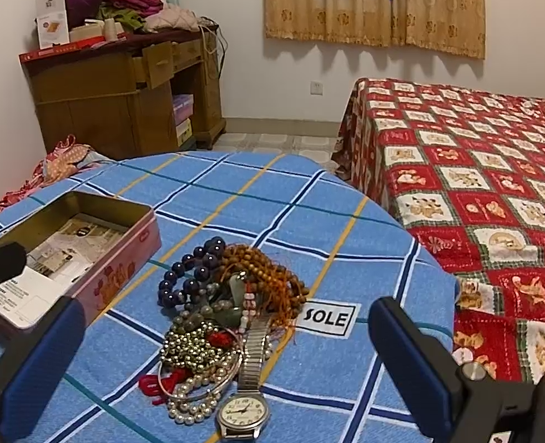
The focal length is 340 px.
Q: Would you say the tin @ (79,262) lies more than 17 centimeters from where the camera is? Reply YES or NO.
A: YES.
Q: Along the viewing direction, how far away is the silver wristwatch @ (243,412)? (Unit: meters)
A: Its depth is about 0.199 meters.
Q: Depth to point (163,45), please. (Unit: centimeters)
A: 123.0 centimeters from the camera.
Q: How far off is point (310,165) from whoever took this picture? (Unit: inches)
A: 20.2 inches.
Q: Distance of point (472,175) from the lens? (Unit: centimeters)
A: It's 50.8 centimeters away.
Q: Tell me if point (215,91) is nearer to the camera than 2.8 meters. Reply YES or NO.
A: YES.
